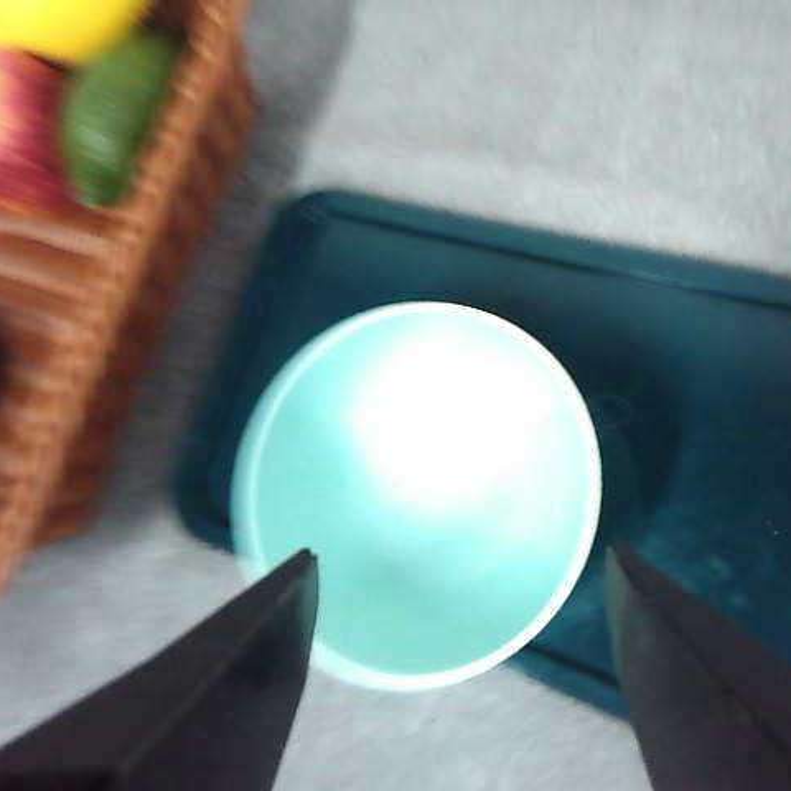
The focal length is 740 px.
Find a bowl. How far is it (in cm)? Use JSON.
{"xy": [417, 491], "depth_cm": 29.6}
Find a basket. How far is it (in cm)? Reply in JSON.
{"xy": [84, 345], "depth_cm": 28.3}
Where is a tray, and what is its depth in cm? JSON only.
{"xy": [742, 429], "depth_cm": 26.4}
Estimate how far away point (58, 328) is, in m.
0.360
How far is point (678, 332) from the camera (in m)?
0.278
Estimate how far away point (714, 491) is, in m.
0.263
